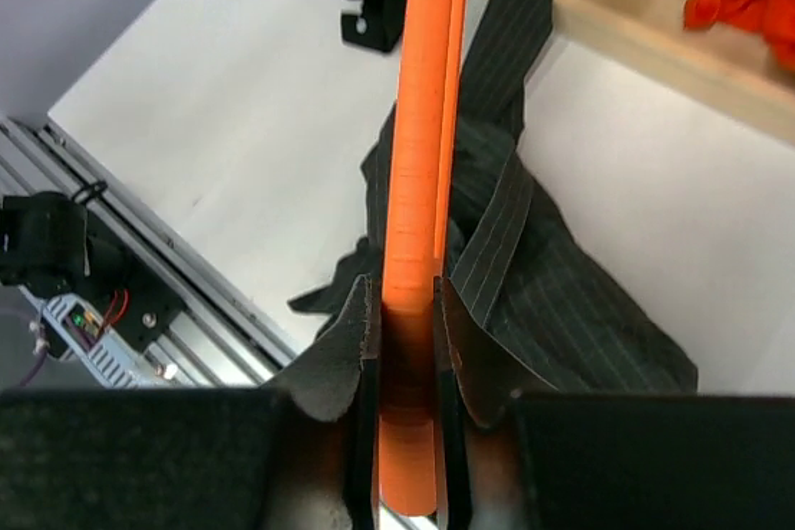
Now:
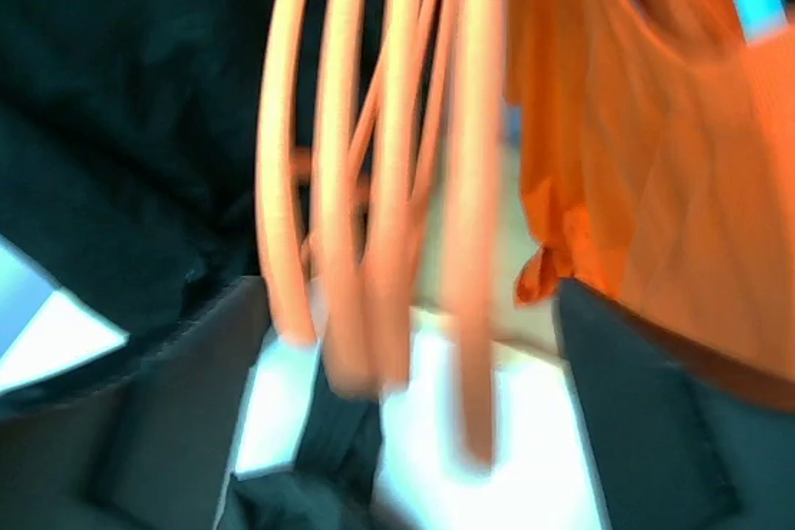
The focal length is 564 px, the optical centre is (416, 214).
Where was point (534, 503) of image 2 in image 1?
[671, 197]
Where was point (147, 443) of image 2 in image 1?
on the gripper
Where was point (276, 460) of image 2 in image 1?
hidden
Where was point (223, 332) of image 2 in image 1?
on the gripper
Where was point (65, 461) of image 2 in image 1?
on the gripper
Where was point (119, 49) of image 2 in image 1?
out of view
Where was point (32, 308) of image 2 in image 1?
out of view
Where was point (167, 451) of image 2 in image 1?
on the gripper
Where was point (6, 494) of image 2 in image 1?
on the gripper
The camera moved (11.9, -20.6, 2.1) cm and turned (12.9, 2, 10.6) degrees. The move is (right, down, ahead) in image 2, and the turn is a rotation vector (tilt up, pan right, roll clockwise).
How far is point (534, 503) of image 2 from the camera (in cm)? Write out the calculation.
In image 1: (671, 197)
Lens distortion: small
With the camera's turn undone = (671, 197) rotated by (-12.9, -2, -10.6) degrees = (654, 279)
Shift in y = 279 − 503 = -224 px
Pixels from centre = 279 − 214 = 65 px
Depth = (focal length × move down − pixels from centre × move ahead) / shift = (564 × (-20.6) − 65 × 2.1) / (-224) = (-11618.4 − 136.5) / (-224) = -11754.9 / (-224) = 52.5 cm
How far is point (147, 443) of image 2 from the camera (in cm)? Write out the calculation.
In image 1: it moves with the camera, so can't triangulate
Depth by eye ≈ 8.6 cm
